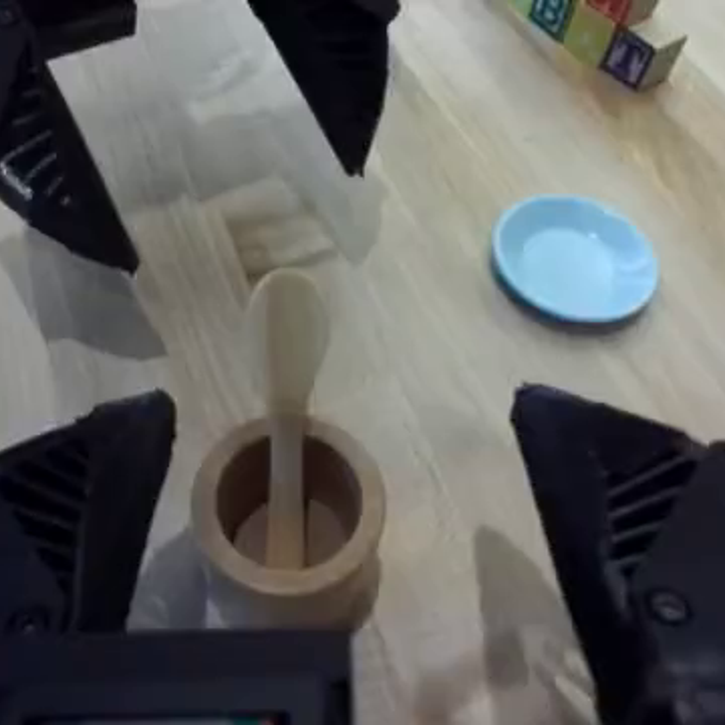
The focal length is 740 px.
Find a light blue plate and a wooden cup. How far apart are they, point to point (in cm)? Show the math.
Light blue plate: at (574, 258), depth ~ 35.8 cm
Wooden cup: at (319, 595), depth ~ 21.1 cm
Gap across the image ~ 16.6 cm
Depth gap = 35.8 - 21.1 = 14.7 cm
Distance = sqrt(gap across the image**2 + depth gap**2) = sqrt(16.6**2 + 14.7**2) = 22.2 cm
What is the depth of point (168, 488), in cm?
27.8
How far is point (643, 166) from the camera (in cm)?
40.7
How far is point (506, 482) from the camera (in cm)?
29.2
